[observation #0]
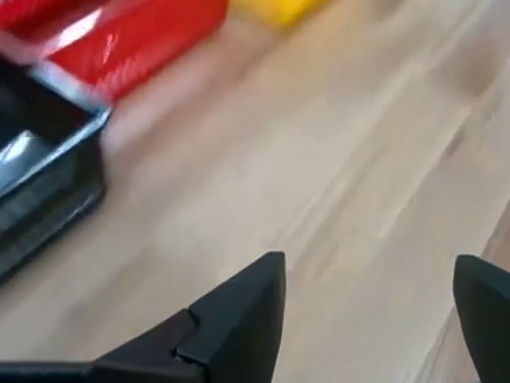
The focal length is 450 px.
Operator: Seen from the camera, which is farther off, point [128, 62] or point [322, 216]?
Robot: Point [128, 62]
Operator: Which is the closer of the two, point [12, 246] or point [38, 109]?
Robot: Point [12, 246]
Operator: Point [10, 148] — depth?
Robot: 10.8 inches
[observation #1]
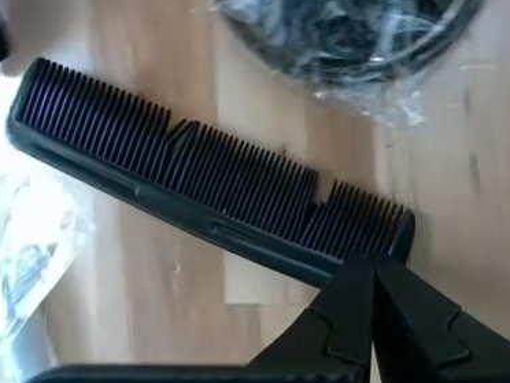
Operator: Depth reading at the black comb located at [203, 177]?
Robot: 4.5 inches
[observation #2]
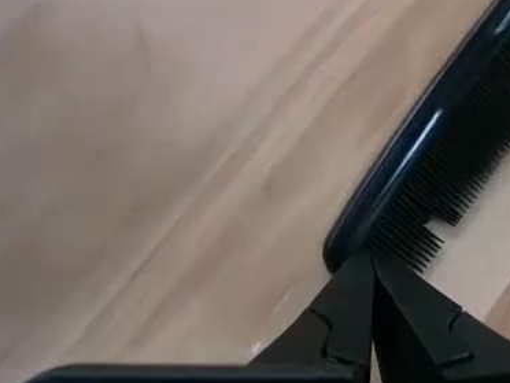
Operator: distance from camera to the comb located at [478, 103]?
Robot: 4.2 inches
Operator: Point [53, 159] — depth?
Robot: 4.0 inches
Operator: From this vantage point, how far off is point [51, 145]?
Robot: 4.0 inches
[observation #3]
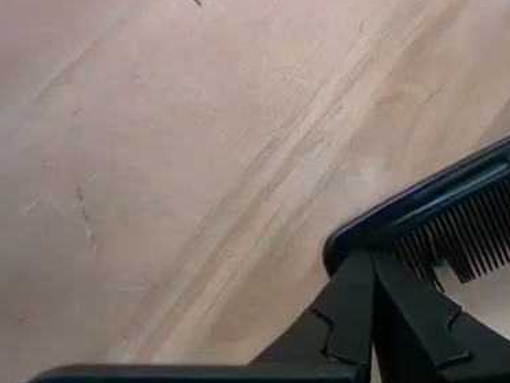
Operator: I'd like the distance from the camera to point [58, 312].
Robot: 3.6 inches
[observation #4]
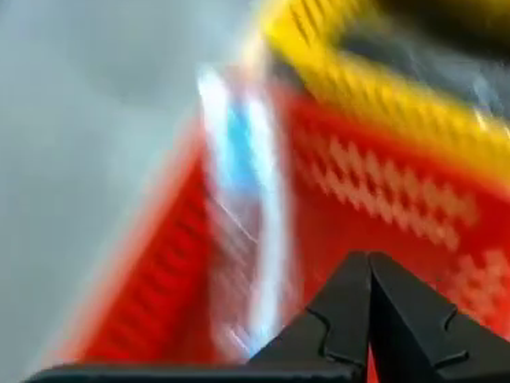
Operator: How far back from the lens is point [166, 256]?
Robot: 6.0 inches
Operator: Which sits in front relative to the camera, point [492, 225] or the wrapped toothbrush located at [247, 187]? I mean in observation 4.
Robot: Point [492, 225]
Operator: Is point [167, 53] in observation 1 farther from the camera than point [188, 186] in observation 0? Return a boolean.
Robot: False
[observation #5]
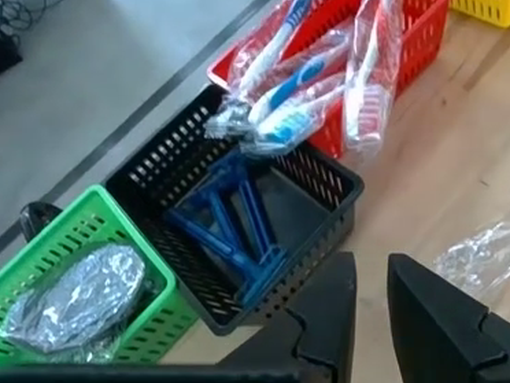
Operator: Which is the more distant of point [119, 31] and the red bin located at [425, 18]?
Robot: Point [119, 31]
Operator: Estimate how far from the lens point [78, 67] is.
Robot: 90.5 inches
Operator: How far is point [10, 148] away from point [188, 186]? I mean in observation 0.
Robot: 4.2 inches
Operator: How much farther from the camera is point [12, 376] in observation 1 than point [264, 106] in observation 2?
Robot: 1.7 inches
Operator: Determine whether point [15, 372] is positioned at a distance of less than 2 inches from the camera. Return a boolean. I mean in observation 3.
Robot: False
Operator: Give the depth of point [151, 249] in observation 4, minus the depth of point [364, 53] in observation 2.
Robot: 1.5 inches
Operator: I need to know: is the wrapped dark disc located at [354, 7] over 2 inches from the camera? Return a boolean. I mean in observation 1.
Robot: True
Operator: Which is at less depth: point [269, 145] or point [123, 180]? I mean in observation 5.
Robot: Point [269, 145]
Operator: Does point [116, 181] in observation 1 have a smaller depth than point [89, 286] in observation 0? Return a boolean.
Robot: True
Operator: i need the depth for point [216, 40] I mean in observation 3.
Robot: 3.8 inches
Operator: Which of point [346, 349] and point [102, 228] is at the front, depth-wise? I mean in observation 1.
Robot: Point [346, 349]
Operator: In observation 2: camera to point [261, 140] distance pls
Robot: 4.1 inches
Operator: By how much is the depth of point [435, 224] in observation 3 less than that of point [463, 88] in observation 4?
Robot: 3.4 inches
